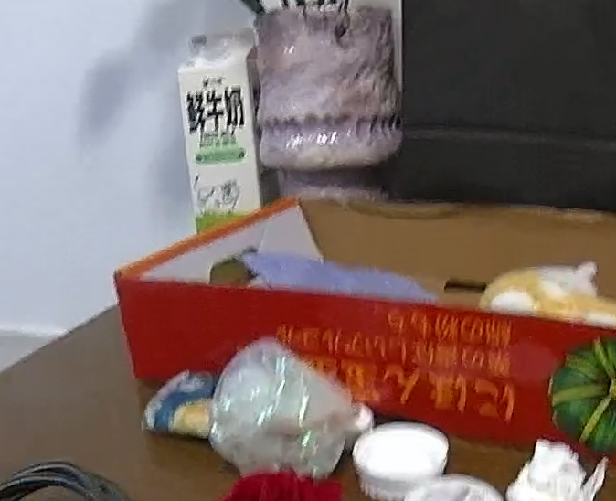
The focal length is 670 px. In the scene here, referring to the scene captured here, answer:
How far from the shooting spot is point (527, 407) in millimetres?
295

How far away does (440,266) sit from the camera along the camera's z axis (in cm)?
54.4

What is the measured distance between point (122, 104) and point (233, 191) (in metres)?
0.27

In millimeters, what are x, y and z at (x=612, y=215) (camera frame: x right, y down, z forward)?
(236, -37, 500)

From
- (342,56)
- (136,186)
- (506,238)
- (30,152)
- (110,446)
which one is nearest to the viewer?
(110,446)

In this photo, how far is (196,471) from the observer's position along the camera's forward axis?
1.027 ft

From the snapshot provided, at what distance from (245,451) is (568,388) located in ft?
0.47

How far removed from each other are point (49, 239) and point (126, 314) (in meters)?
0.62

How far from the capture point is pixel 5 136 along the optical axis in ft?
3.11

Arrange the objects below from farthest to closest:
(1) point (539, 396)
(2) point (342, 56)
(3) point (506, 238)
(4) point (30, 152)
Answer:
(4) point (30, 152) > (2) point (342, 56) > (3) point (506, 238) > (1) point (539, 396)

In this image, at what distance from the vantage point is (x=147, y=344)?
0.40 metres

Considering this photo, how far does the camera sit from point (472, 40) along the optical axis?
1.740ft

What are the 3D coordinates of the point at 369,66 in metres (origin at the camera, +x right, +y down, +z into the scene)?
(0.051, -0.164, 0.583)

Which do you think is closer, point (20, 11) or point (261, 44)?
point (261, 44)

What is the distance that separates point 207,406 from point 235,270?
16.9 cm

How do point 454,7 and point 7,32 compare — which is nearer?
point 454,7

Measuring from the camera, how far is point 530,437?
299 mm

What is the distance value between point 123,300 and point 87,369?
0.272 feet

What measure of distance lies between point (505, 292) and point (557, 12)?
0.27 m

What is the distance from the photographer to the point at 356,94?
58.1 cm

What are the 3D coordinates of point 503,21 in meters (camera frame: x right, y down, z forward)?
(0.151, -0.193, 0.516)

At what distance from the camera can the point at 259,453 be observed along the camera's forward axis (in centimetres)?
27.1

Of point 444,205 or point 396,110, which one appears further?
point 396,110
